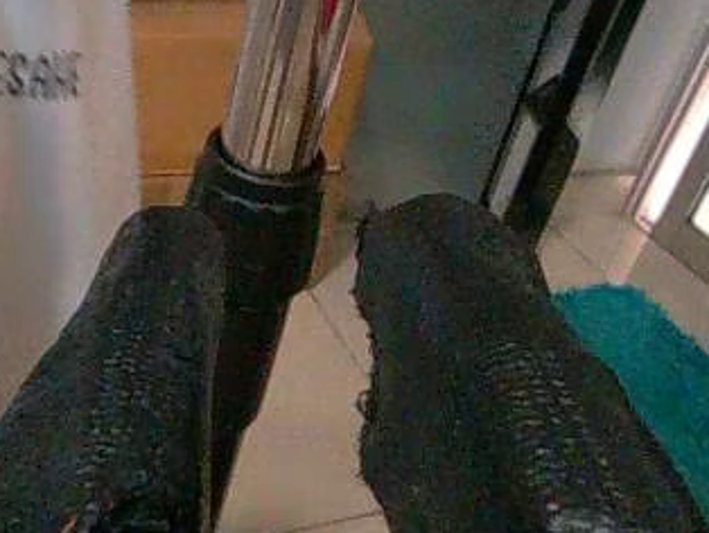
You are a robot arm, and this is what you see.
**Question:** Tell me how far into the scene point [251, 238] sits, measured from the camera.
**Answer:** ~218 millimeters.

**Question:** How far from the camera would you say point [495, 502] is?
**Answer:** ~66 millimeters.

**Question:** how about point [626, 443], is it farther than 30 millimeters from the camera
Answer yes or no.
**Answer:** Yes.

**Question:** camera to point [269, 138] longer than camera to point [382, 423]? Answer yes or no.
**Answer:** Yes.

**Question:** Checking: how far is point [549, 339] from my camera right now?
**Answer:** ~73 millimeters.

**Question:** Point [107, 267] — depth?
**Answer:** ~82 millimeters.

